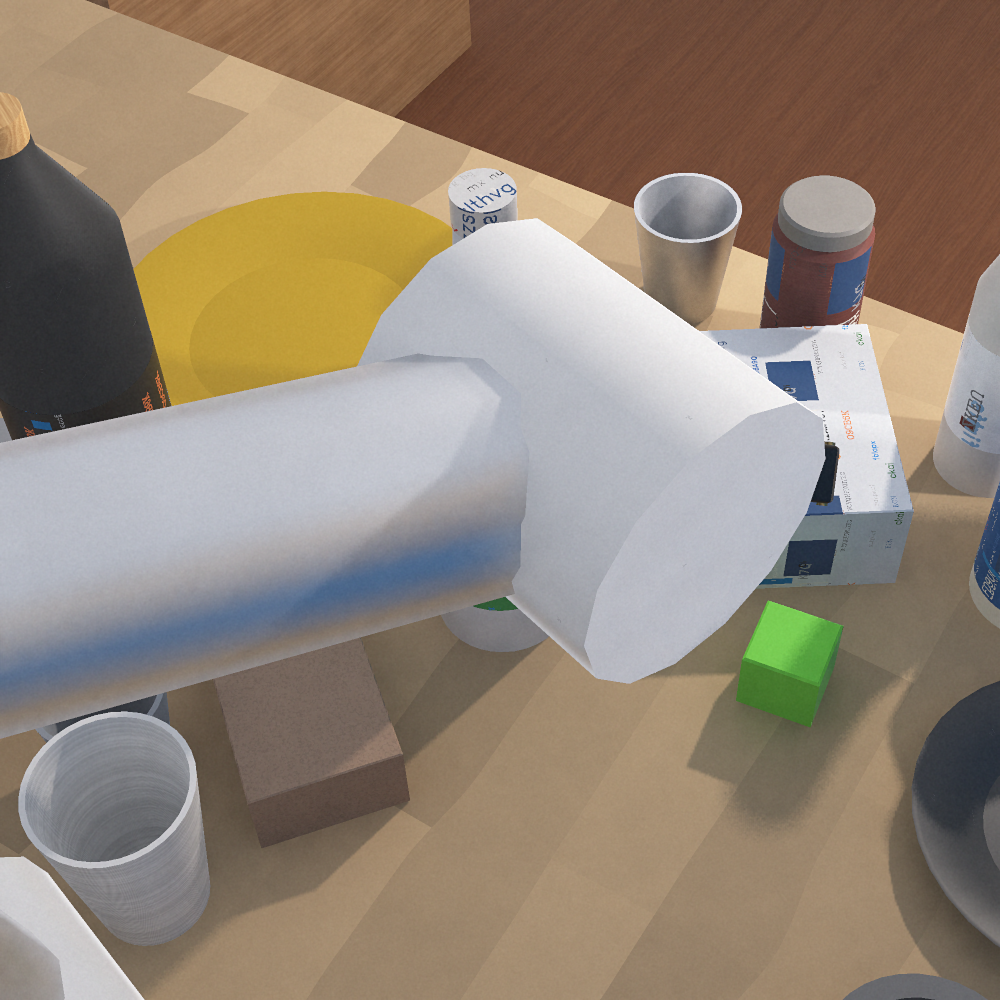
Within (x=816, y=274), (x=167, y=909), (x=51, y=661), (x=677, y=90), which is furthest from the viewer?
(x=677, y=90)

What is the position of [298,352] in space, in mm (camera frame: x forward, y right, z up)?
(1060, -134, 98)

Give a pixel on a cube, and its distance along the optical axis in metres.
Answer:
(788, 663), 0.844 metres

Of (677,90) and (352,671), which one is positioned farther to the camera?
(677,90)

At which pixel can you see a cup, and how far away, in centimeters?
[684,262], 101.7 centimeters

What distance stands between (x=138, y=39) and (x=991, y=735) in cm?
87.5

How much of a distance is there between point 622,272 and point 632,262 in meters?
0.01

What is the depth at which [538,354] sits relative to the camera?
0.41m

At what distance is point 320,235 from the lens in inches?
44.34

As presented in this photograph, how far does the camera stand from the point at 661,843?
2.711 feet

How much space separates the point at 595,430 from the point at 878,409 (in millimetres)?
568

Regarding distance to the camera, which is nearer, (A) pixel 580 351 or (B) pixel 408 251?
(A) pixel 580 351

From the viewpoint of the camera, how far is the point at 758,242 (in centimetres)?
251.2

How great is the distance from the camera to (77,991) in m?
0.54

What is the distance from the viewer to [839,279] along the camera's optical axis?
95.9 cm

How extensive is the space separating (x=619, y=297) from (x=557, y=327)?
2.3cm

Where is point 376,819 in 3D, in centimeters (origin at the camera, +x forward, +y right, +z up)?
(84.0, -6.5, -16.8)

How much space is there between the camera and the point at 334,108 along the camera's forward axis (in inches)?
48.63

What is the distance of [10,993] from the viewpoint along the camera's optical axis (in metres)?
0.50
